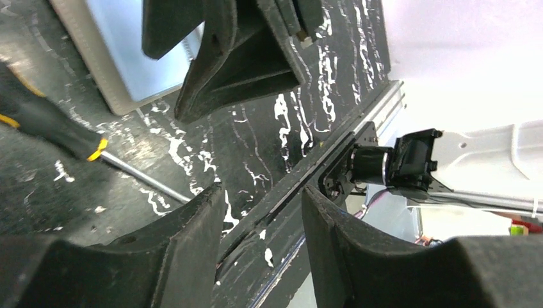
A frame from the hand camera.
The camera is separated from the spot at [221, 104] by 0.168 metres.
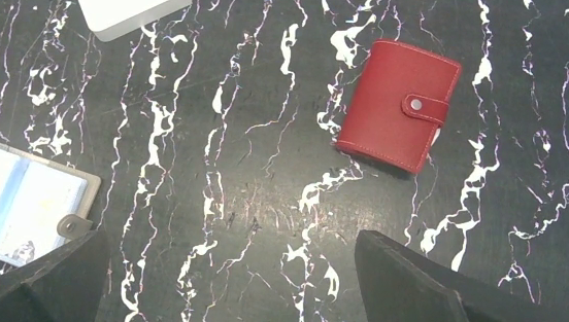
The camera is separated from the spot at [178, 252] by 0.390 metres.
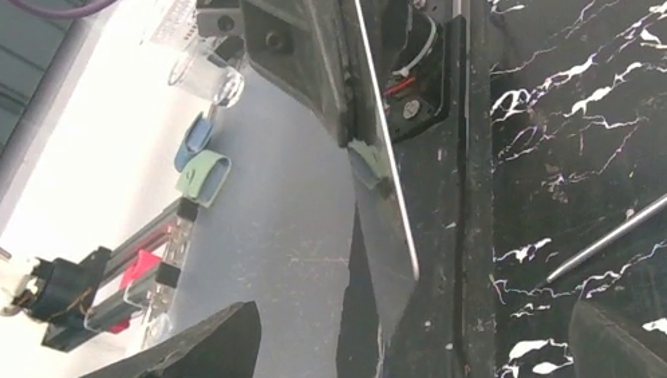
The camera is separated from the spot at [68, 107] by 2.533 metres.
